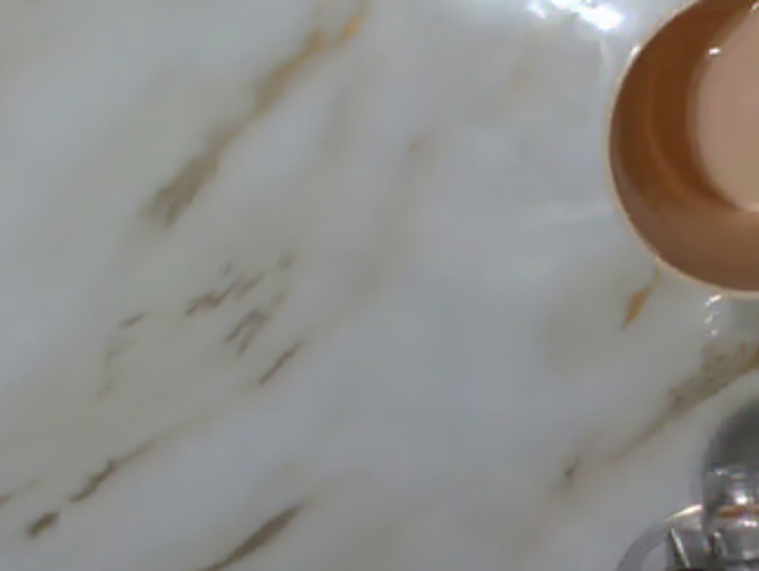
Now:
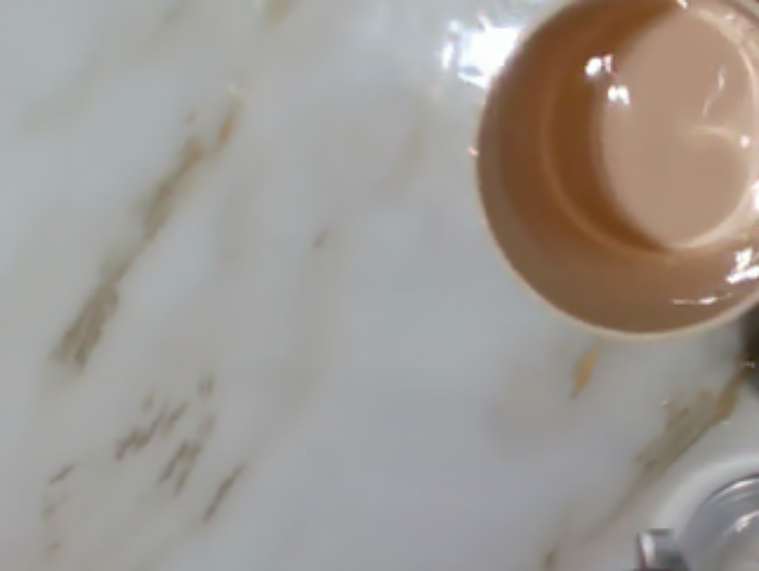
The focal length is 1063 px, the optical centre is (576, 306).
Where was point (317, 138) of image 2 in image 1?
[433, 49]
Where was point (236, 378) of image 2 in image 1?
[315, 259]
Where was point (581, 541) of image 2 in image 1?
[603, 460]
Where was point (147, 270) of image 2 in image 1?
[250, 144]
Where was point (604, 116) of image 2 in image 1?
[702, 75]
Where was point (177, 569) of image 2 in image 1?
[226, 426]
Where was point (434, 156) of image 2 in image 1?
[540, 86]
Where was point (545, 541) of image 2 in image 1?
[573, 456]
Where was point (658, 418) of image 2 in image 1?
[698, 362]
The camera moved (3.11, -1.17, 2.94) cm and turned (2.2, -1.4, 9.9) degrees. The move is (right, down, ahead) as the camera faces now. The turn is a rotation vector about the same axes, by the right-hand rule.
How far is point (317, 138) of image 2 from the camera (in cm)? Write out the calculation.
In image 1: (433, 49)
Lens distortion: small
Without the rotation = (433, 49) rotated by (-2.2, 1.4, -9.9) degrees = (422, 118)
Parallax in x = 422 - 317 = 105 px
Pixels from centre = 422 - 576 = -154 px
Depth = (focal length * move right - pixels from centre * move ahead) / parallax = (1063 * 3.11 - (-154) * 2.94) / 105 = (3305.93 - (-452.76)) / 105 = 3758.69 / 105 = 35.8 cm
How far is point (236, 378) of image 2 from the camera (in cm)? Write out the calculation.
In image 1: (315, 259)
Lens distortion: small
Without the rotation = (315, 259) rotated by (-2.2, 1.4, -9.9) degrees = (342, 343)
Parallax in x = 342 - 236 = 106 px
Pixels from centre = 342 - 576 = -234 px
Depth = (focal length * move right - pixels from centre * move ahead) / parallax = (1063 * 3.11 - (-234) * 2.94) / 106 = (3305.93 - (-687.96)) / 106 = 3993.89 / 106 = 37.7 cm
